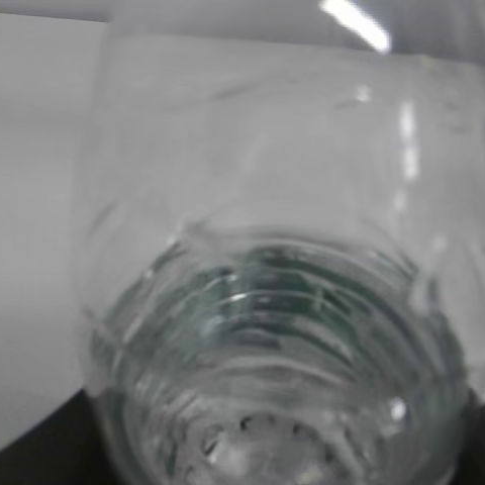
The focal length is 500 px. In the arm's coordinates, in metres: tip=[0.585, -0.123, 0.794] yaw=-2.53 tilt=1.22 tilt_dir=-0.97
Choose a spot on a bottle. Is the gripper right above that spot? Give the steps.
Bottle: at (291, 273)
Spot straight below the gripper: (264, 476)
Gap right in the picture ≈ 0.012 m
Gap up in the picture ≈ 0.077 m
Picture right, in the arm's axes = (cos(yaw), sin(yaw)) = (cos(-2.53), sin(-2.53)) = (-0.819, -0.574)
Picture up, in the arm's axes = (-sin(yaw), cos(yaw)) = (0.574, -0.819)
Move = gap right × picture right + gap up × picture up = 0.012 × (-0.819, -0.574) + 0.077 × (0.574, -0.819) = (0.034, -0.070) m
New position = tip + move = (0.585, -0.123) + (0.034, -0.070) = (0.619, -0.193) m
Length of the move = √(0.034² + (-0.070)²) = 0.078 m
Lined up (within 0.02 m)? 0.078 ≥ 0.02, so no
